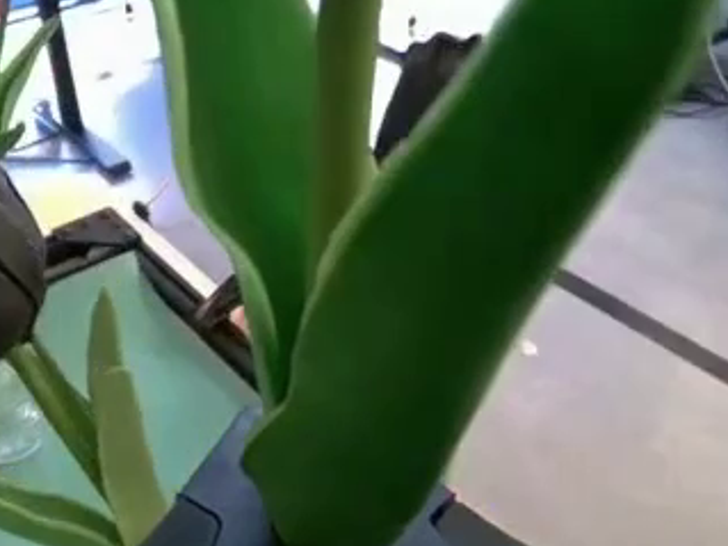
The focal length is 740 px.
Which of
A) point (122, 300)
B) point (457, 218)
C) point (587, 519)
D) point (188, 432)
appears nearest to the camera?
point (457, 218)

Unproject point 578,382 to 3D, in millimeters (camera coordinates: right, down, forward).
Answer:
(484, 257, 1809)

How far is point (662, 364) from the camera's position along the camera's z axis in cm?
188.3

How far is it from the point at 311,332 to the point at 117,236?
0.606 m

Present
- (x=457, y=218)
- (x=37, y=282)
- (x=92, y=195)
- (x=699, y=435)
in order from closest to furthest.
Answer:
(x=457, y=218) < (x=37, y=282) < (x=92, y=195) < (x=699, y=435)

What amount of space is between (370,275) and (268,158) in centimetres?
2.5

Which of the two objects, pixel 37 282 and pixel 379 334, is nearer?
pixel 379 334

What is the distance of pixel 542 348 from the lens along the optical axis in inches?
74.66

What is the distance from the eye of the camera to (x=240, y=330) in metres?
0.555

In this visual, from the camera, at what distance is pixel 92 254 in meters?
0.621

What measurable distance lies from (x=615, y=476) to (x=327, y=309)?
165.8cm

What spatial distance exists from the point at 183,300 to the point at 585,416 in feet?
4.359

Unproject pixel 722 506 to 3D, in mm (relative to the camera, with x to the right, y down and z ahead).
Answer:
(692, 461, 1563)

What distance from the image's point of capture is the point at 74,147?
2565mm

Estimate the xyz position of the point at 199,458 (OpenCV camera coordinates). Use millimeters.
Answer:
(-110, 123, 478)

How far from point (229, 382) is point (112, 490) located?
36.3 cm

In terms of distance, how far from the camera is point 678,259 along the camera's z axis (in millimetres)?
2240

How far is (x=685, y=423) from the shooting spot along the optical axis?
5.680 ft

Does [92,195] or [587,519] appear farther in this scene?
[587,519]

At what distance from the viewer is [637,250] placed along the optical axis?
2.261 meters

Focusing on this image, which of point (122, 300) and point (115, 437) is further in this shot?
point (122, 300)

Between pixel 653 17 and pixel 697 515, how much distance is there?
167.6 centimetres

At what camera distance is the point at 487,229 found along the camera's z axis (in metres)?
0.063
